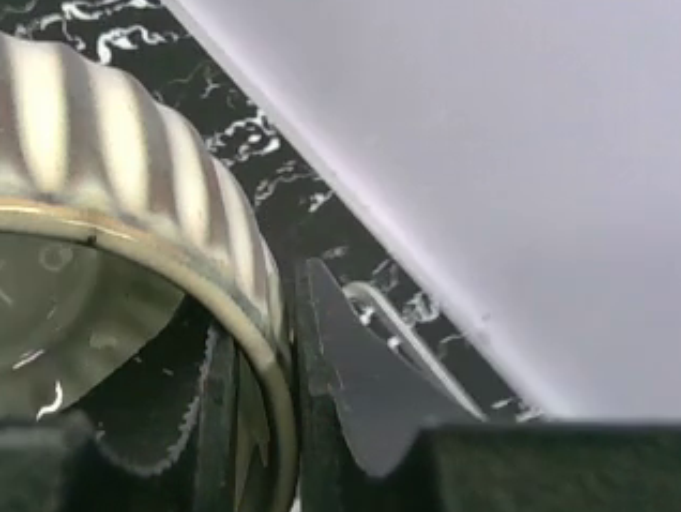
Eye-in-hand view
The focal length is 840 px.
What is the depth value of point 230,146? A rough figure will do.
71 cm
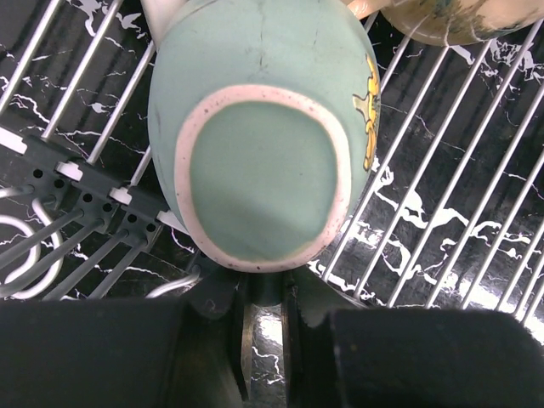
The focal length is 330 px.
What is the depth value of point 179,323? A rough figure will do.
4 cm
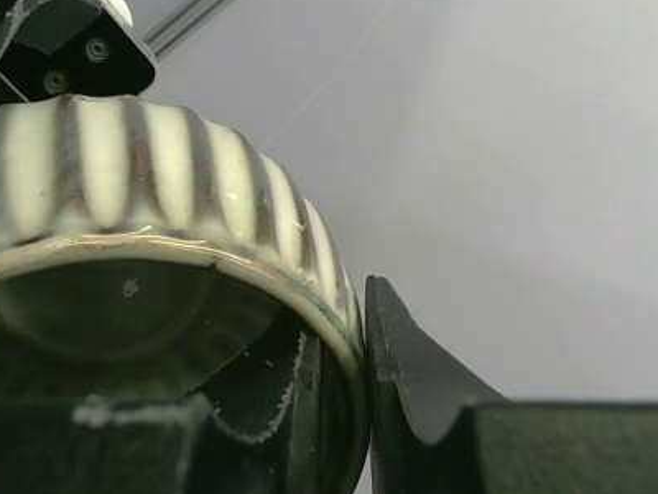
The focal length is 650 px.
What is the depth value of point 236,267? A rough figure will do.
9 cm
